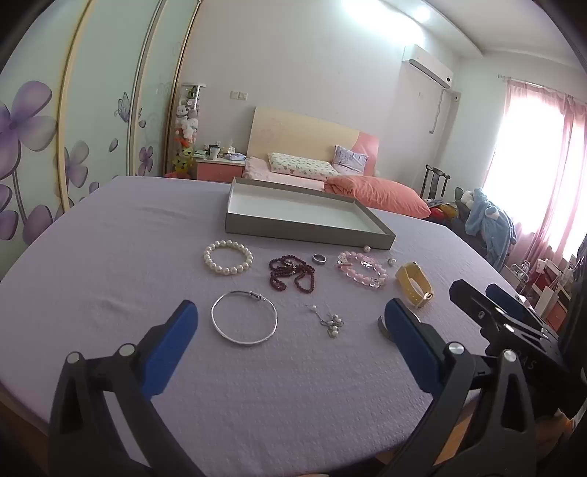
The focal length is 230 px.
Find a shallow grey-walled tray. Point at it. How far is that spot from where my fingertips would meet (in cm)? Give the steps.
Where the fingertips would meet: at (292, 298), depth ≈ 13.1 cm
Shallow grey-walled tray: at (263, 209), depth ≈ 45.9 cm
Ahead = object depth − fingertip depth = 45.9 − 13.1 = 32.8 cm
Right of the fingertips ≈ -5.8 cm
Down from the fingertips ≈ -9.6 cm
Total distance = √(ahead² + right² + down²) = √(32.8² + (-5.8)² + (-9.6)²) = 34.7 cm
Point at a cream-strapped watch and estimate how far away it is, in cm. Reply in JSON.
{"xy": [408, 272], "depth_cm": 33.7}
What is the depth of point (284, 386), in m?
0.163
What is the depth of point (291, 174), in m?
1.941
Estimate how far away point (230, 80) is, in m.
1.790
